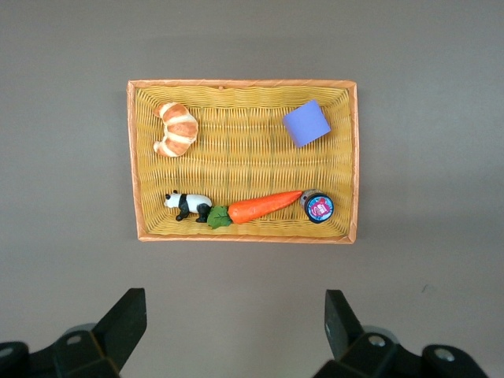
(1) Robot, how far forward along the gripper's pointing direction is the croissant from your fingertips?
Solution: The croissant is 387 millimetres ahead.
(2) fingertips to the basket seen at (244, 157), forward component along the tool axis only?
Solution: I'd say 435 millimetres.
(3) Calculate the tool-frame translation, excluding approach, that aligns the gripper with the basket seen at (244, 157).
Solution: The gripper should go 10 millimetres left and 92 millimetres up.
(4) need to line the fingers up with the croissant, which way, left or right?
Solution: I'm going with left.
